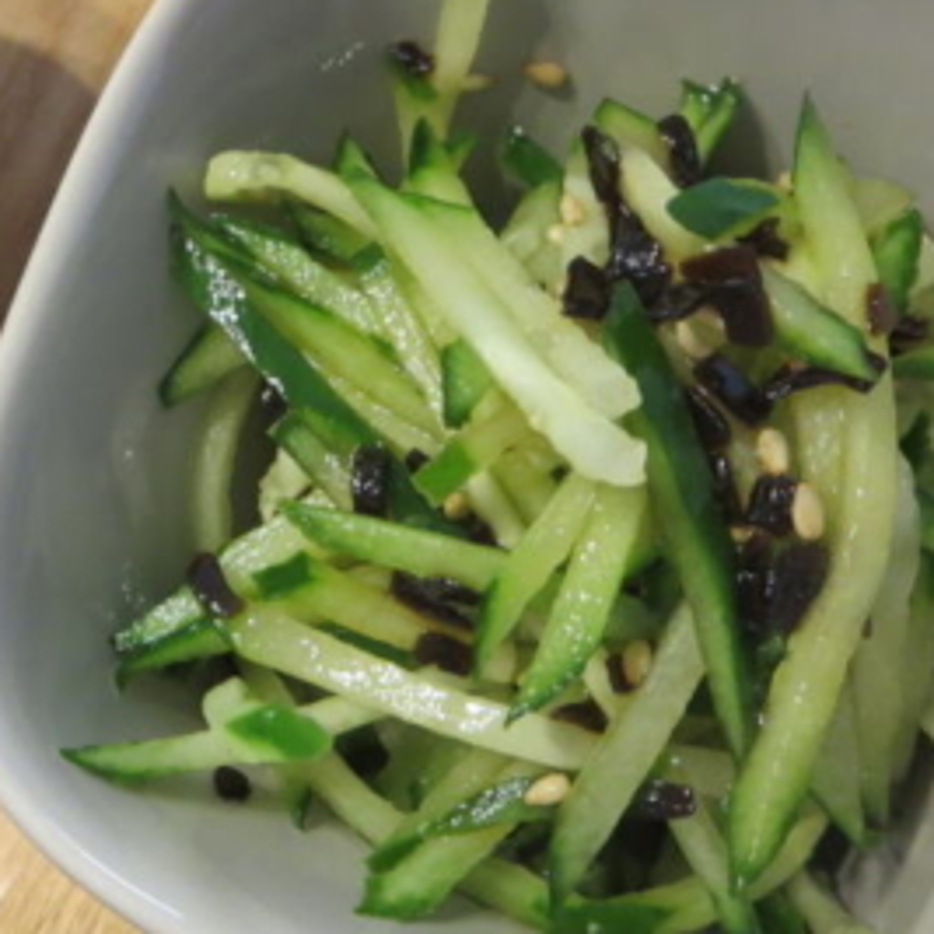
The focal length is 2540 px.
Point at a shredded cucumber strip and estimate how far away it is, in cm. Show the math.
Position in the image: (820, 631)
Endpoints: (746, 883), (886, 386)
Size in pixels = sqrt((886 - 746)**2 + (883 - 386)**2) = 516 px
True size ~ 3.7 cm
Depth = focal length * true size / size in pixels = 2540 * 3.7 / 516 = 18.2 cm
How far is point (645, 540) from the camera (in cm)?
18.6
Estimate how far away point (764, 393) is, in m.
0.187
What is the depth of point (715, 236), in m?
0.190
